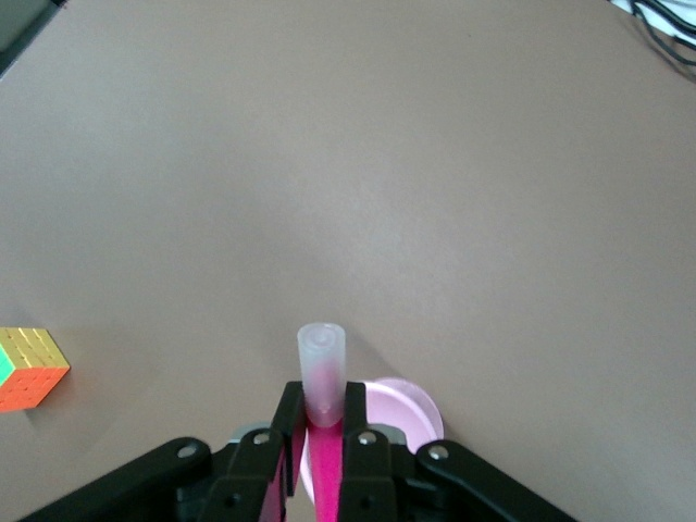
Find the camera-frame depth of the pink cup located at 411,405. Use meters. About 0.241 m
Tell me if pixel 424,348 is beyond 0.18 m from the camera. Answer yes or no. Yes
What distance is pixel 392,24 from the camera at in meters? About 0.407 m
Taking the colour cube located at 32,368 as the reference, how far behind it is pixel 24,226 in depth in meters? About 0.091 m
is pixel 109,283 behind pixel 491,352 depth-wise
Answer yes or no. Yes
